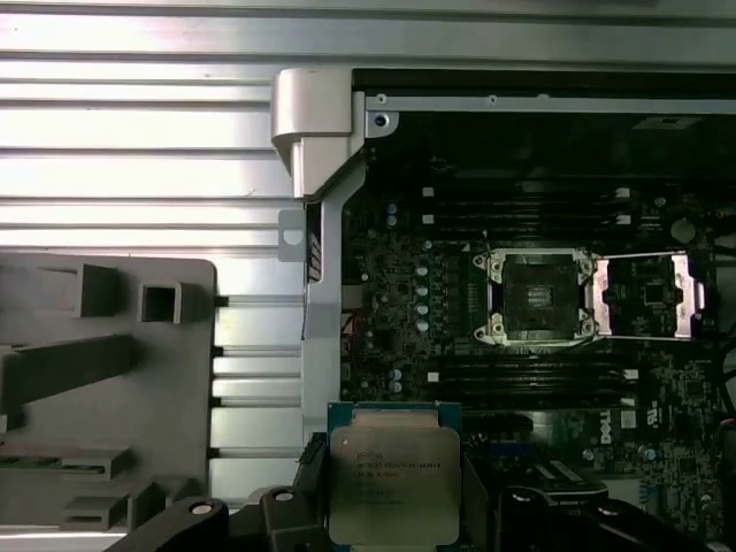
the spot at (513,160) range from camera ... 31cm
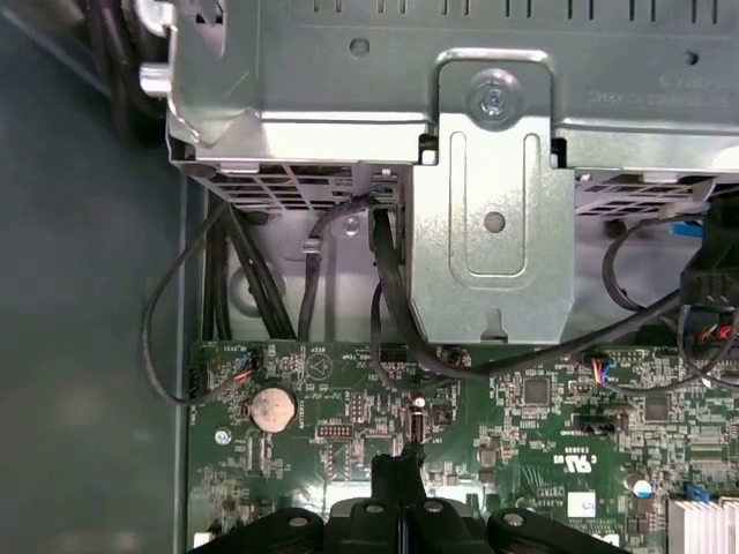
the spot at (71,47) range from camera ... 13cm
